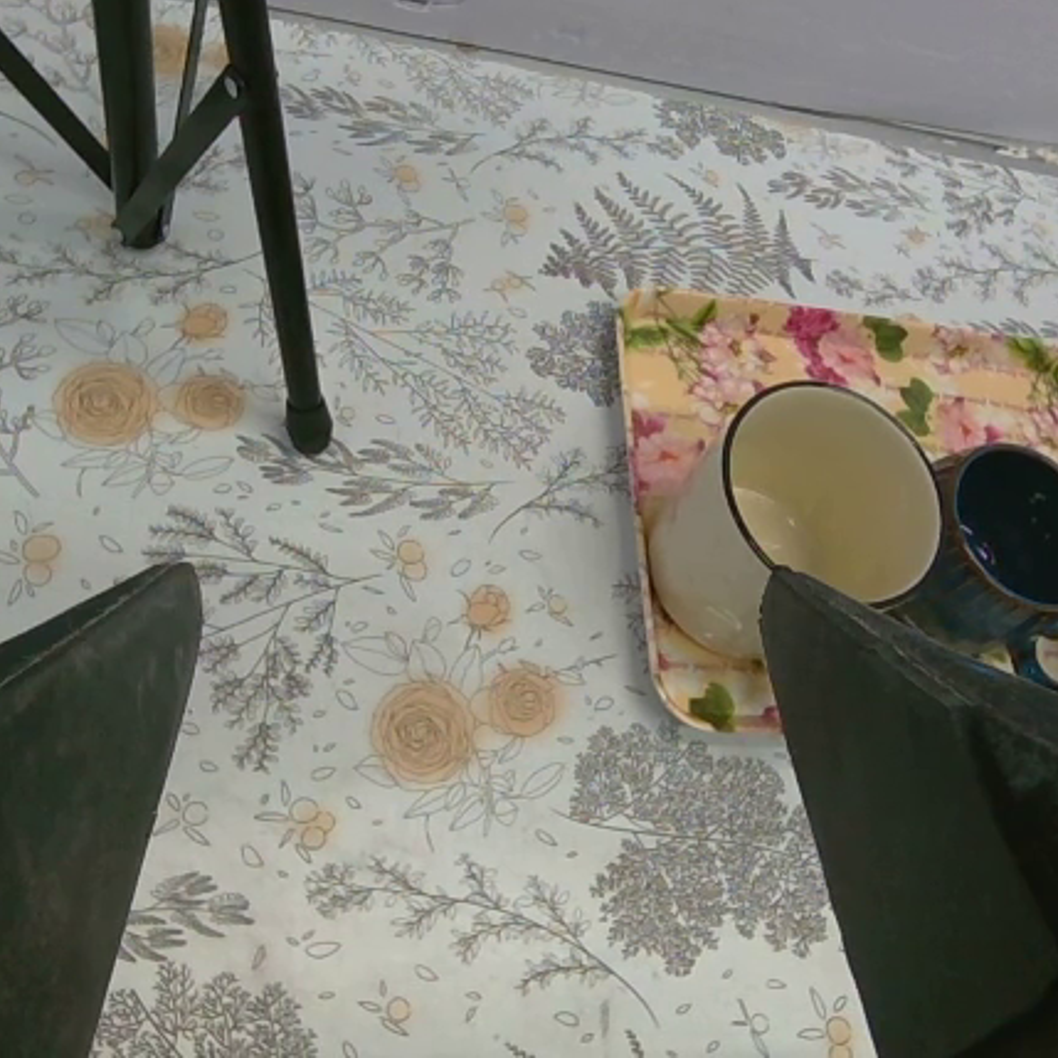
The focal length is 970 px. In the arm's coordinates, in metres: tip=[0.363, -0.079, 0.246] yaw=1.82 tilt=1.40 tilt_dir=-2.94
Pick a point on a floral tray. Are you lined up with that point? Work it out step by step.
Floral tray: at (699, 353)
Where the gripper would land if it went straight down: (316, 832)
Gap right in the image ~ 0.162 m
Gap up in the image ~ 0.228 m
Image right, in the arm's axes = (cos(yaw), sin(yaw)) = (cos(1.82), sin(1.82)) = (-0.247, 0.969)
Image up, in the arm's axes = (-sin(yaw), cos(yaw)) = (-0.969, -0.247)
Move = gap right * image right + gap up * image up = 0.162 * (-0.247, 0.969) + 0.228 * (-0.969, -0.247) = (-0.261, 0.101) m
New position = tip + move = (0.363, -0.079) + (-0.261, 0.101) = (0.102, 0.022) m
Length of the move = sqrt((-0.261)**2 + 0.101**2) = 0.280 m
Lined up (within 0.02 m)? 0.280 >= 0.02, so no
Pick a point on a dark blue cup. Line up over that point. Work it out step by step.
Dark blue cup: at (1022, 563)
Where the gripper would land if it went straight down: (316, 832)
Gap right in the image ~ 0.298 m
Gap up in the image ~ 0.122 m
Image right, in the arm's axes = (cos(yaw), sin(yaw)) = (cos(1.82), sin(1.82)) = (-0.247, 0.969)
Image up, in the arm's axes = (-sin(yaw), cos(yaw)) = (-0.969, -0.247)
Move = gap right * image right + gap up * image up = 0.298 * (-0.247, 0.969) + 0.122 * (-0.969, -0.247) = (-0.192, 0.259) m
New position = tip + move = (0.363, -0.079) + (-0.192, 0.259) = (0.171, 0.180) m
Length of the move = sqrt((-0.192)**2 + 0.259**2) = 0.322 m
Lined up before the move (within 0.02 m)? 0.322 >= 0.02, so no
